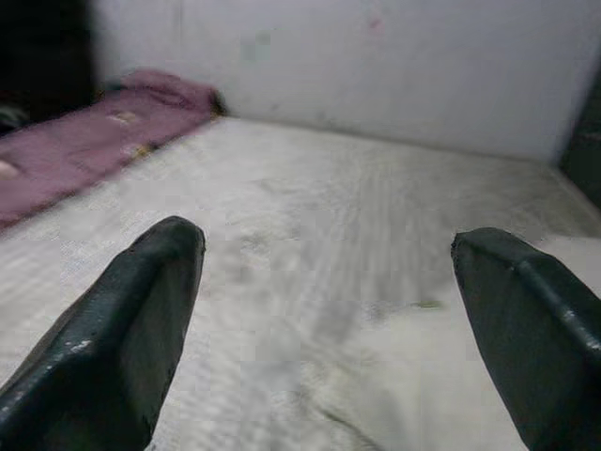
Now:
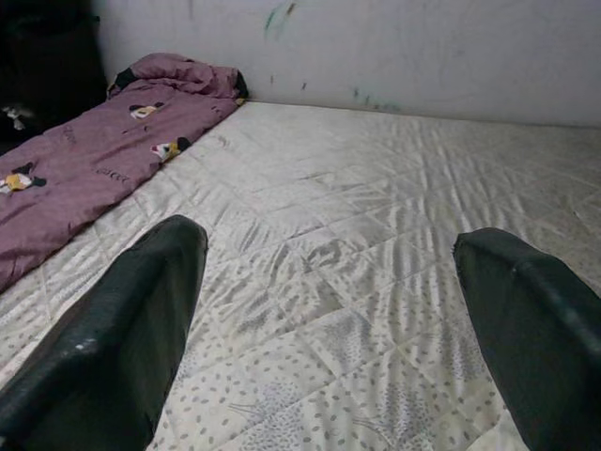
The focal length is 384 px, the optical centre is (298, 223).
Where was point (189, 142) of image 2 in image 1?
[157, 145]
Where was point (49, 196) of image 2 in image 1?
[19, 179]
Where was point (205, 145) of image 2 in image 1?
[172, 149]
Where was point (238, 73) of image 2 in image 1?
[214, 90]
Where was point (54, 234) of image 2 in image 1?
[16, 208]
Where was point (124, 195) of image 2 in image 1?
[87, 184]
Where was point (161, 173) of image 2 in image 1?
[127, 169]
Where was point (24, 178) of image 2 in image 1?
[3, 163]
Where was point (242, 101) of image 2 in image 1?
[216, 114]
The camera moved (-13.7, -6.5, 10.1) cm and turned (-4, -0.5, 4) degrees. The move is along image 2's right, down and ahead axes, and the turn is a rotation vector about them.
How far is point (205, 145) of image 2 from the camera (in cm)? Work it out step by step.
Same point in image 1: (172, 149)
Lens distortion: small
Without the rotation = (172, 149) rotated by (4, 0.5, -4) degrees = (168, 130)
Disparity in x = 168 − 205 = -37 px
Pixels from centre = 168 − 298 = -130 px
Depth = (focal length × move right − pixels from centre × move ahead) / disparity = (384 × (-13.7) − (-130) × 10.1) / (-37) = (-5260.8 − (-1313)) / (-37) = -3947.8 / (-37) = 106.7 cm
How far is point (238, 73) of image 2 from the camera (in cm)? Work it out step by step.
Same point in image 1: (214, 90)
Lens distortion: small
Without the rotation = (214, 90) rotated by (4, 0.5, -4) degrees = (205, 66)
Disparity in x = 205 − 238 = -33 px
Pixels from centre = 205 − 298 = -93 px
Depth = (focal length × move right − pixels from centre × move ahead) / disparity = (384 × (-13.7) − (-93) × 10.1) / (-33) = (-5260.8 − (-939.3)) / (-33) = -4321.5 / (-33) = 131.0 cm
